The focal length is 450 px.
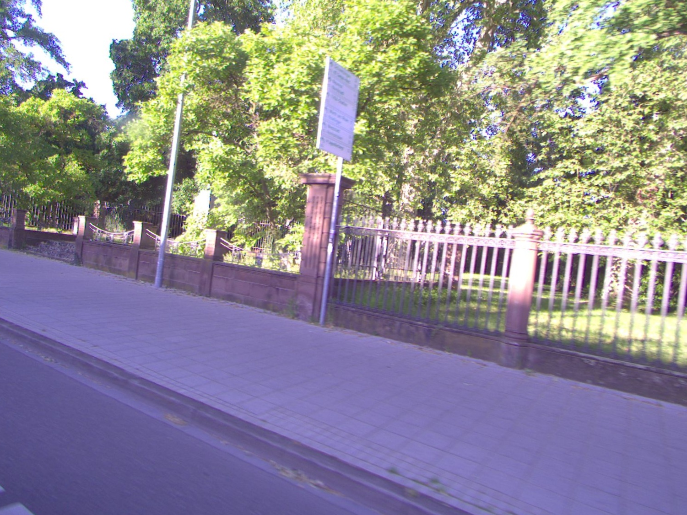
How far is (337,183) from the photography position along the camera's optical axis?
832cm

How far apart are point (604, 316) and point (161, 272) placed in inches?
564

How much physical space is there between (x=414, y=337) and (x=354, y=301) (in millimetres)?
1412

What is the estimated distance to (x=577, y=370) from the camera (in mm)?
6304

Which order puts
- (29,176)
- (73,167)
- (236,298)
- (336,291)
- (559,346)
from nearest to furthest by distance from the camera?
1. (559,346)
2. (336,291)
3. (236,298)
4. (29,176)
5. (73,167)

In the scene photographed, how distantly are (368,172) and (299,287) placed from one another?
9.37ft

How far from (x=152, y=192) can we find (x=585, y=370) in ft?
122

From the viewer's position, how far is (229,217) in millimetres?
14158

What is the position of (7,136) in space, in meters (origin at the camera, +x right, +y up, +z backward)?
(-14.35, 4.95, -19.00)

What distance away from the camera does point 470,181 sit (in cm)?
2161

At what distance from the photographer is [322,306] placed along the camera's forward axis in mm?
8598

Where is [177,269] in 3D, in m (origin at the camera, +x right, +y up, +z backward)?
(-4.15, -0.29, -11.17)

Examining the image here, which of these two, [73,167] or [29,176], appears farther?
[73,167]

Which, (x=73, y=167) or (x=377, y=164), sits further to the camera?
(x=73, y=167)

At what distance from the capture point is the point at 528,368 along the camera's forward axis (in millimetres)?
6647

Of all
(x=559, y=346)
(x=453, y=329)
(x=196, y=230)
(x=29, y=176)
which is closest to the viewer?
(x=559, y=346)

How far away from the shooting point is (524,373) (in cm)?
650

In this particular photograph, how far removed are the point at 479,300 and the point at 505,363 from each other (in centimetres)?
1042

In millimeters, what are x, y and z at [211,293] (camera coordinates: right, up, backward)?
(-3091, -817, -10429)

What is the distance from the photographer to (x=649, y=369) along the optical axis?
5.90 meters

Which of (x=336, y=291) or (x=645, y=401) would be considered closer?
(x=645, y=401)

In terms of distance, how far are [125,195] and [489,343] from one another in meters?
41.6

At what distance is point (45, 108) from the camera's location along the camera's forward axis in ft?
64.6
